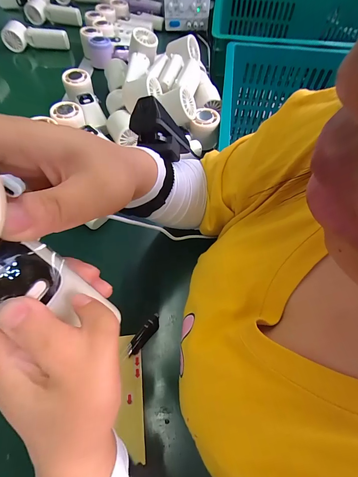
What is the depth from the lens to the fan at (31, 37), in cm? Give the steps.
Edge pixels: (0, 34), (69, 48)
Physical size parallel to the image plane ≈ 20.0 cm
Apparent size = √((69 - 0)² + (48 - 34)²) = 70 px
Focal length ≈ 250 px
Distance from the camera = focal length × physical size / apparent size = 250 × 20.0 / 70 = 71.4 cm
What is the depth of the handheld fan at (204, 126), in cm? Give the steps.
Edge pixels: (204, 107), (204, 151)
Physical size parallel to the image plane ≈ 8.1 cm
Apparent size = 151 - 107 = 44 px
Distance from the camera = focal length × physical size / apparent size = 250 × 8.1 / 44 = 46.0 cm
